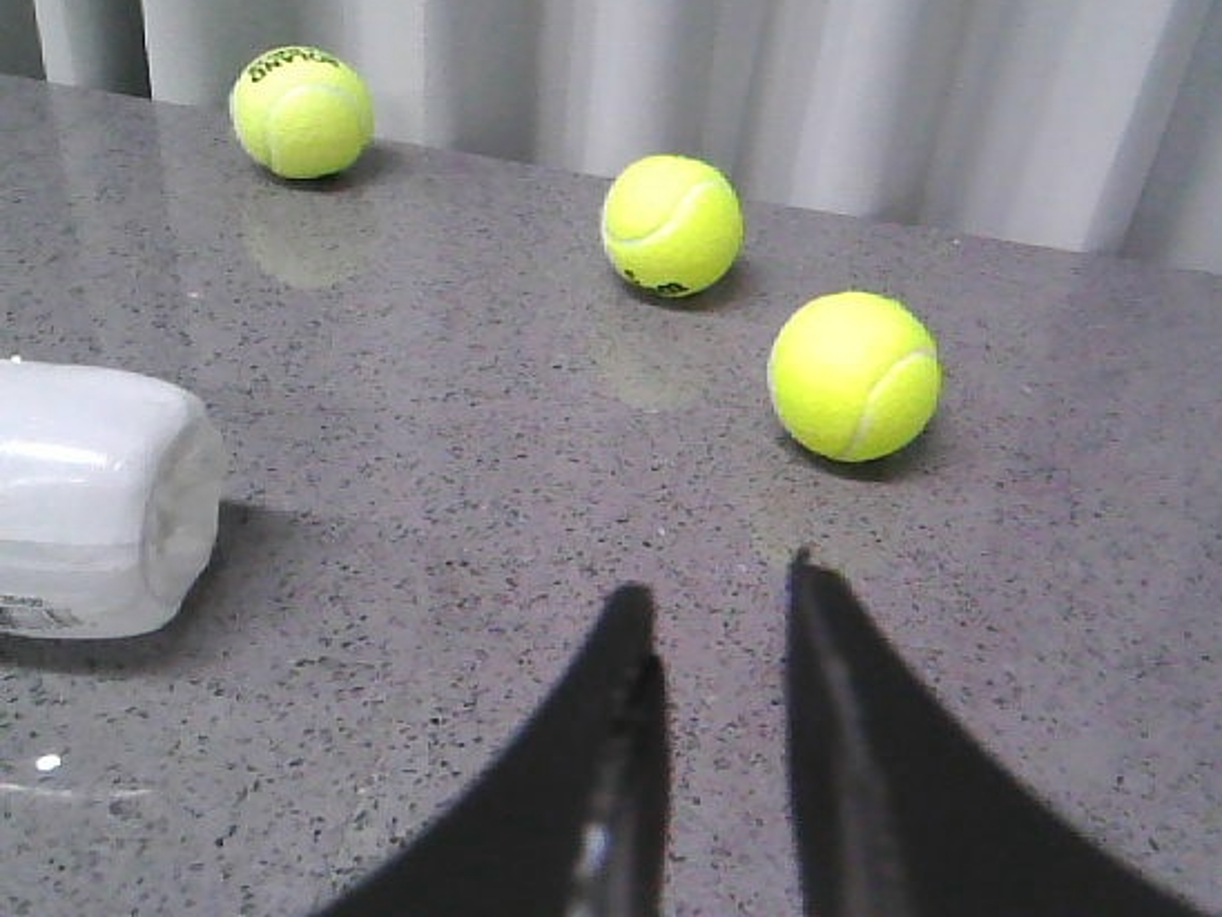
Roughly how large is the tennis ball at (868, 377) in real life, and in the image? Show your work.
Physical size ≈ 6.5 cm
Endpoints: (768, 377), (939, 377)
Apparent size = 939 - 768 = 171 px
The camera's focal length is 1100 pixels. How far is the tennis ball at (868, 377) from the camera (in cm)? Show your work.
Depth = focal length * physical size / apparent size = 1100 * 6.5 / 171 = 41.8 cm
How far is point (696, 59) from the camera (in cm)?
62.6
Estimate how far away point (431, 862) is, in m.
0.067
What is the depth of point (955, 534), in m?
0.409
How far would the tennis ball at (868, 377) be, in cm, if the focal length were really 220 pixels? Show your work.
Depth = focal length * physical size / apparent size = 220 * 6.5 / 171 = 8.4 cm
